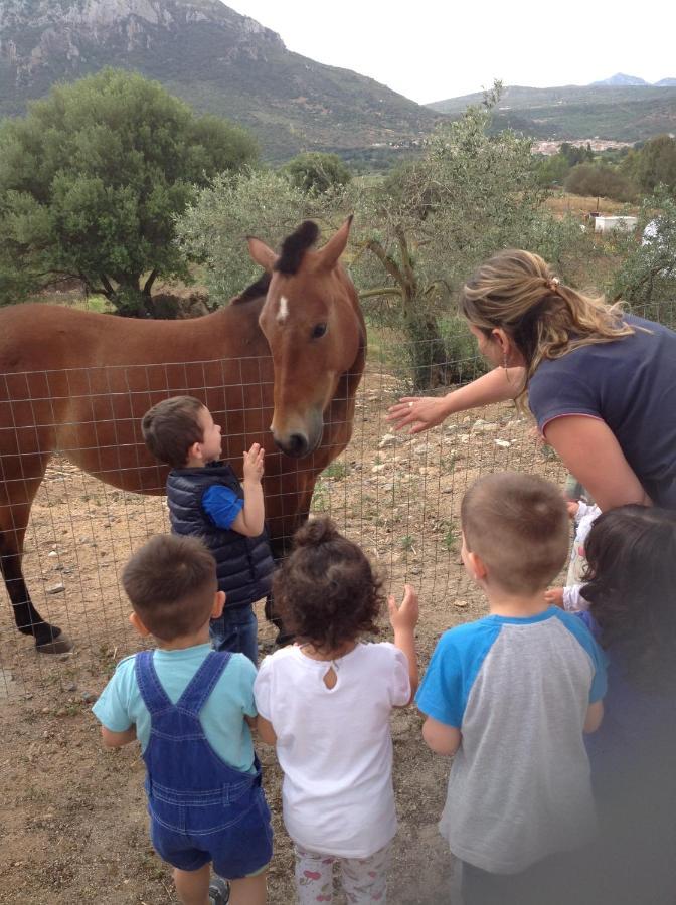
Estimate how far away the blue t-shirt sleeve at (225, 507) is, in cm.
232.6
